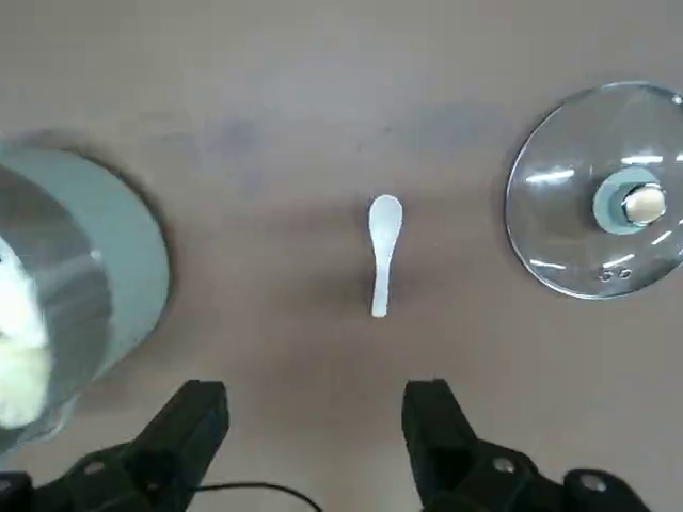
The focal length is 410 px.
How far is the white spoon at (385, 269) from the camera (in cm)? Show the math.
Actual span ≈ 14.0 cm
Opposite edges: (385, 195), (385, 316)
Span in pixels = 316 - 195 = 121 px
Distance from the camera = focal length * actual span / span in pixels = 410 * 14.0 / 121 = 47.4 cm
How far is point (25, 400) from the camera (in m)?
0.322
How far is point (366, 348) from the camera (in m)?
0.501
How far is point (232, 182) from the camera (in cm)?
44.9
